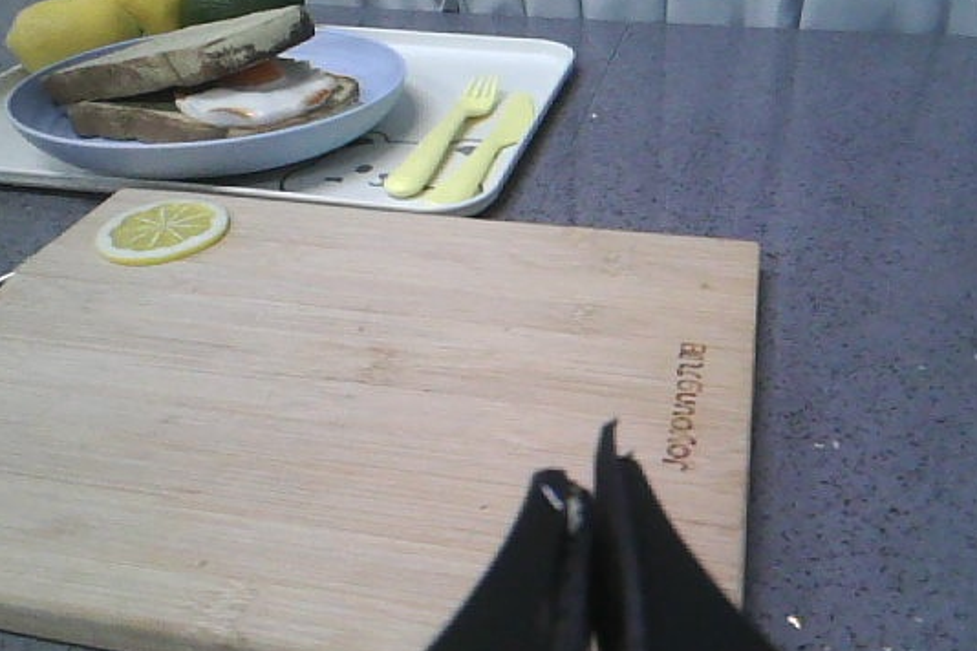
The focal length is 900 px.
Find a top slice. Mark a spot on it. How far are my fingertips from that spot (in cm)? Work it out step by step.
Where the fingertips would meet: pixel (595, 535), depth ~ 11.7 cm
Top slice: pixel (198, 53), depth ~ 49.3 cm
Ahead = object depth - fingertip depth = 49.3 - 11.7 = 37.6 cm
Right of the fingertips ~ -20.6 cm
Down from the fingertips ~ -15.9 cm
Total distance = sqrt(ahead**2 + right**2 + down**2) = sqrt(37.6**2 + (-20.6)**2 + (-15.9)**2) = 45.7 cm
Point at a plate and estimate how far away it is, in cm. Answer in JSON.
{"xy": [348, 53], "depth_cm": 62.6}
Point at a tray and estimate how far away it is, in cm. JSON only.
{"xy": [344, 176], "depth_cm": 51.3}
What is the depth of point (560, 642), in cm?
7.5
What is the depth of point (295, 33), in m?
0.521
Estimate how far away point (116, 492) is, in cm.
29.5
